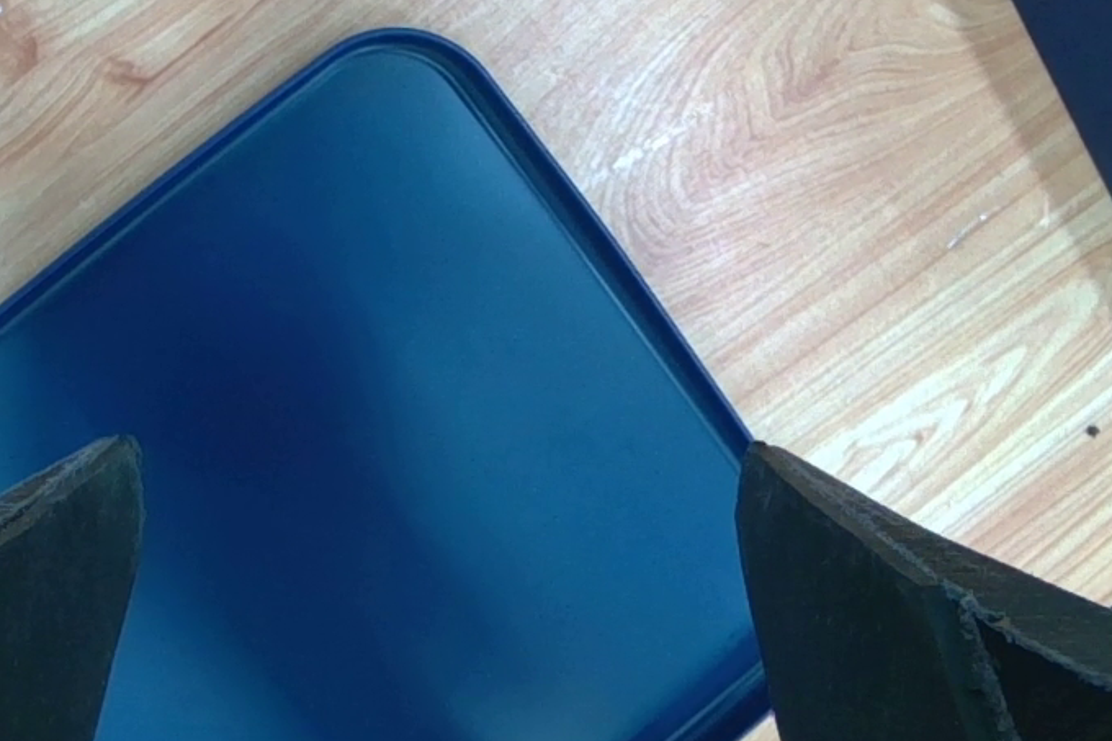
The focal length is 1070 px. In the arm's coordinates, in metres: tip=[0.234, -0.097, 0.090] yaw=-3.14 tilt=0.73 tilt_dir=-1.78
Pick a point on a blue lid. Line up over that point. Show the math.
Blue lid: pixel (367, 306)
Spot straight below the gripper: (369, 364)
Offset right in the picture ≈ 0.000 m
Offset up in the picture ≈ 0.013 m
Picture right, in the arm's axes = (cos(yaw), sin(yaw)) = (cos(-3.14), sin(-3.14)) = (-1.000, -0.002)
Picture up, in the arm's axes = (-sin(yaw), cos(yaw)) = (0.002, -1.000)
Move = offset right · picture right + offset up · picture up = 0.000 · (-1.000, -0.002) + 0.013 · (0.002, -1.000) = (0.000, -0.013) m
Goal = tip + move = (0.234, -0.097) + (0.000, -0.013) = (0.234, -0.110) m
Length of the move = √(0.000² + (-0.013)²) = 0.013 m
Lined up before moving (within 0.02 m)? 0.013 < 0.02, so yes
